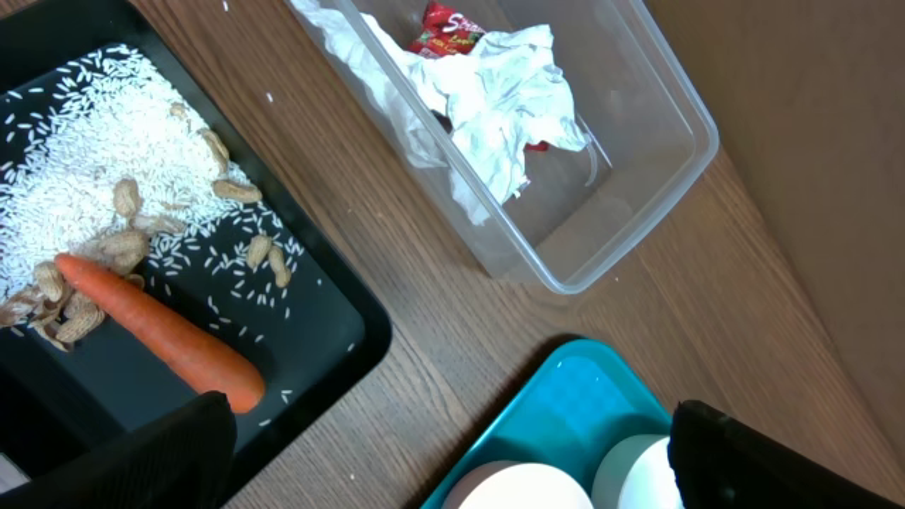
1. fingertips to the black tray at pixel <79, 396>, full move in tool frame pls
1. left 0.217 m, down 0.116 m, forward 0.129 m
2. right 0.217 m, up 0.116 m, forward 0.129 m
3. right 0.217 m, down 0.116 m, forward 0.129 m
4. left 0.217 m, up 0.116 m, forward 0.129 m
1.
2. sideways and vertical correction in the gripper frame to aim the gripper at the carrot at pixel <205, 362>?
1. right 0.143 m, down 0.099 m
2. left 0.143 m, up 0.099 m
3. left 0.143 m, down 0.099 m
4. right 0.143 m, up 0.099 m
3.
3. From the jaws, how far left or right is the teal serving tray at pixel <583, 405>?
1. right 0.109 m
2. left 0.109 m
1.
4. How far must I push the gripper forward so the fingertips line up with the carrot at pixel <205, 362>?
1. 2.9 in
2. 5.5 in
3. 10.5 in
2.
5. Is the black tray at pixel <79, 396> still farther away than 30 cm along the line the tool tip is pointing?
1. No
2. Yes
1.
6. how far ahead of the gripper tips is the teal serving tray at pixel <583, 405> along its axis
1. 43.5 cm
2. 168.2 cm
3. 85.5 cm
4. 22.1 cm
4.
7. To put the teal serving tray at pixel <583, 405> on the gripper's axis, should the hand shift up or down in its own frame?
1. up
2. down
2.
